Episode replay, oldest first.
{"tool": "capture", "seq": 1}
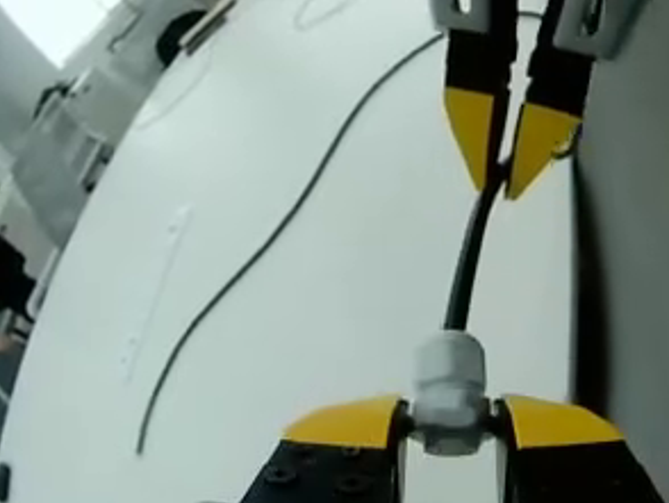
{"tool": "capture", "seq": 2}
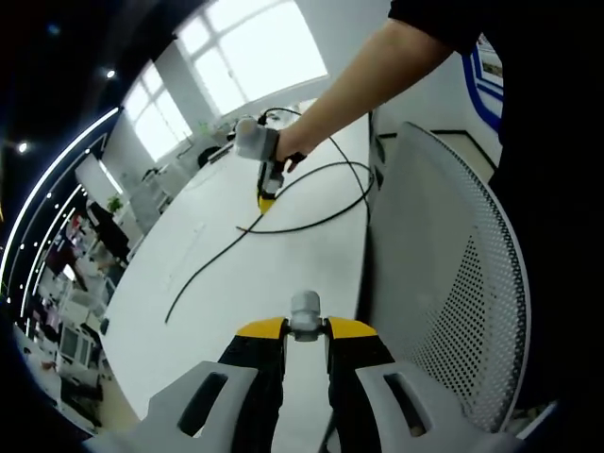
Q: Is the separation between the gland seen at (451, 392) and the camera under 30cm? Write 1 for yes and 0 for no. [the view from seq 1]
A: 1
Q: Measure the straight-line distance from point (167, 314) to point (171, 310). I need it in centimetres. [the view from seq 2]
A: about 2.0cm
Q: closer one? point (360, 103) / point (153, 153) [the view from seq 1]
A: point (360, 103)
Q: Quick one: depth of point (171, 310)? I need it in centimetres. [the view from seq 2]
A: about 44.8cm
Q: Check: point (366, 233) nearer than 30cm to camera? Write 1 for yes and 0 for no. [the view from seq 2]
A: 0
